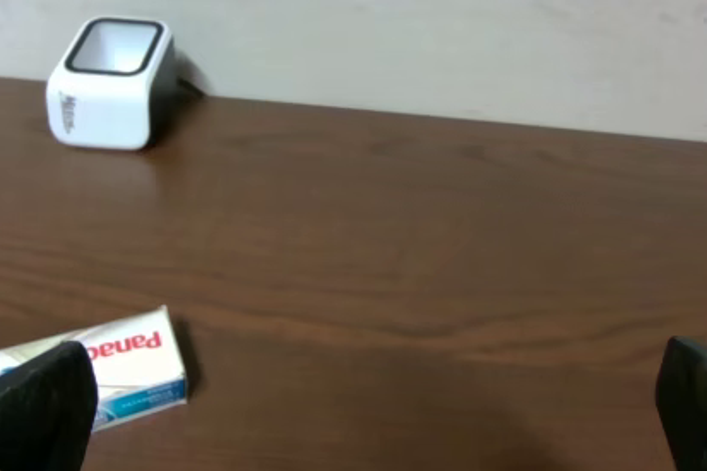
(1) Need the left-right offset of the box at (129, 345) wrt the fingertips. Answer in mm.
Solution: 118mm left.
(2) Tell me the along-axis distance from the gripper's tips to the box at (129, 345). Answer in mm.
Solution: Looks like 140mm.
